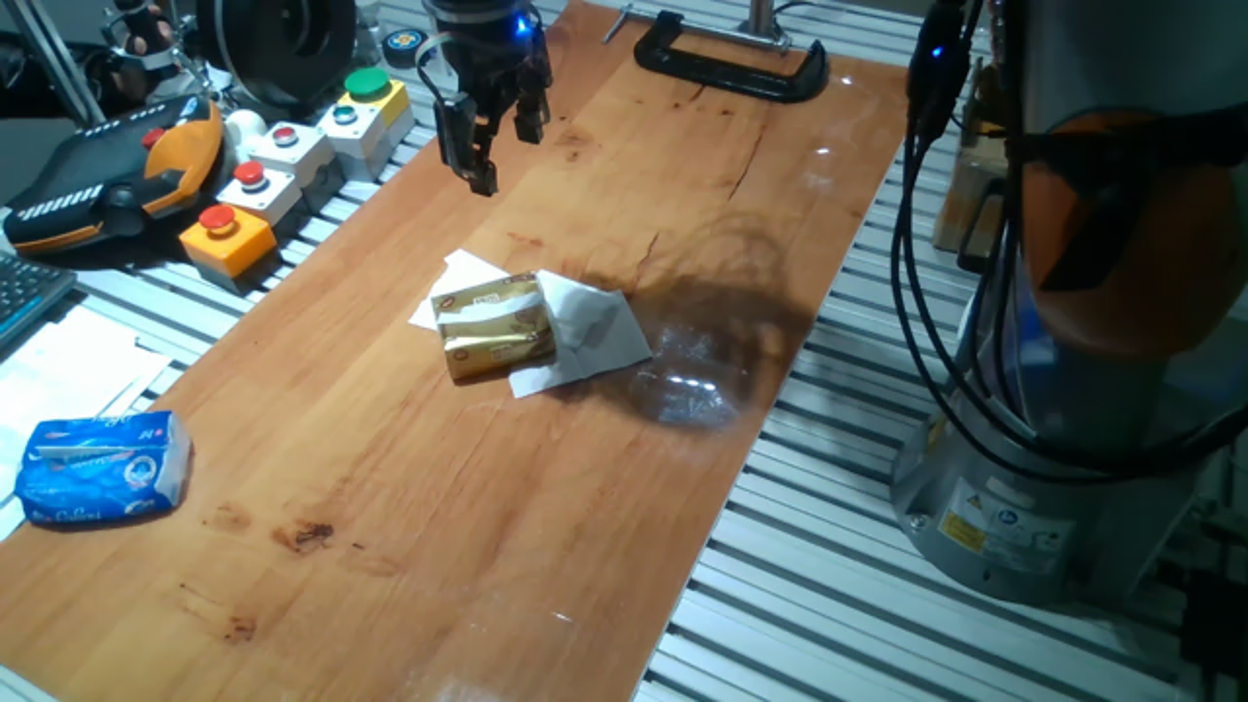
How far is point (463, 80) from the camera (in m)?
0.742
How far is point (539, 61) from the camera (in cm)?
81.7
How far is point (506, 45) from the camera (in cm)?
71.9
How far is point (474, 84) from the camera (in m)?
0.741
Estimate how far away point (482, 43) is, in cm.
71.2
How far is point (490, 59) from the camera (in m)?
0.723
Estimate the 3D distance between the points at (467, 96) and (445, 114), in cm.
2.4
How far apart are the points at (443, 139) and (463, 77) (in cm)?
5.3
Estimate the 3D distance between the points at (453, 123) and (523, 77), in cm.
8.7
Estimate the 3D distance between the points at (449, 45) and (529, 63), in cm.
11.5
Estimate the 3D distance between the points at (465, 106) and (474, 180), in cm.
8.1
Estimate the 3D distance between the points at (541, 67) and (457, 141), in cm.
13.0
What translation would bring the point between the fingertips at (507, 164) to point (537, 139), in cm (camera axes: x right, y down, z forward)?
2.5, -2.9, 2.1
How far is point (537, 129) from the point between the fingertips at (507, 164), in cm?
4.6
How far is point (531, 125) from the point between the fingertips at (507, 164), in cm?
4.6
